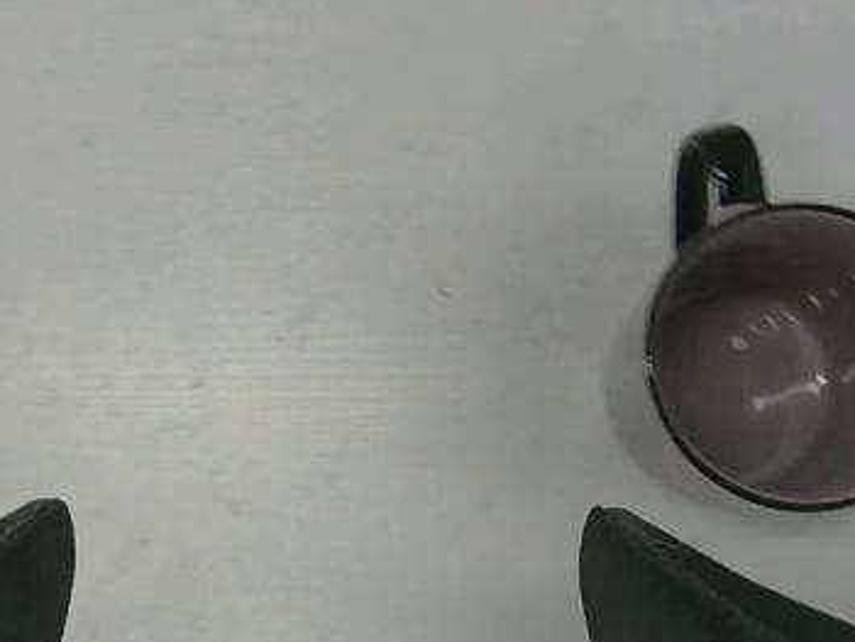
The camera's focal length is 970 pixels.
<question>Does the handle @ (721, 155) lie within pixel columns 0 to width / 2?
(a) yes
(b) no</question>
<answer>b</answer>
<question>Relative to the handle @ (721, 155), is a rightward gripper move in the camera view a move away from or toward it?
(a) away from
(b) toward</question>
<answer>b</answer>
